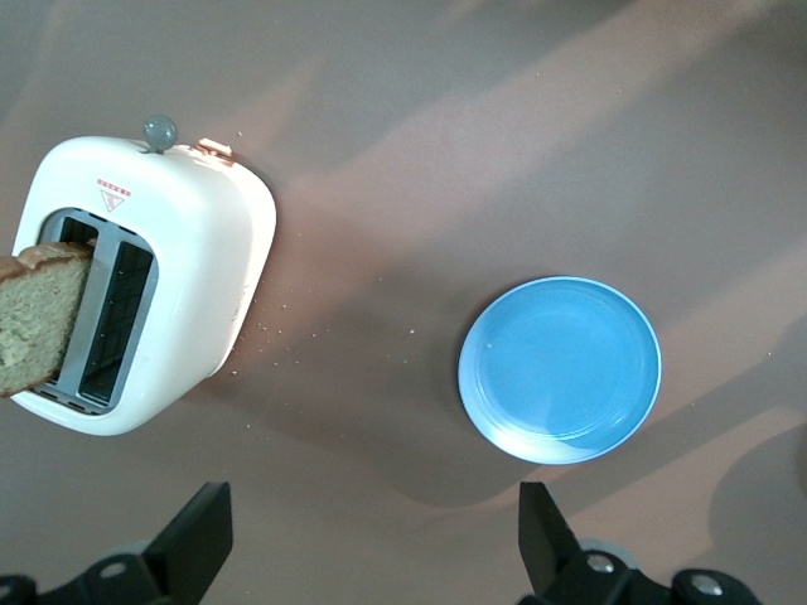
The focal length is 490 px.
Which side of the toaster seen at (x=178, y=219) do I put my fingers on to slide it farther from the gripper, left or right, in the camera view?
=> right
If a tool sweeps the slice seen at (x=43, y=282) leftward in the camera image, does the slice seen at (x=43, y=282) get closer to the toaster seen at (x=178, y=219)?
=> no
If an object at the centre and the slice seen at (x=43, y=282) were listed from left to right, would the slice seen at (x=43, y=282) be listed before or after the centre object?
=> before
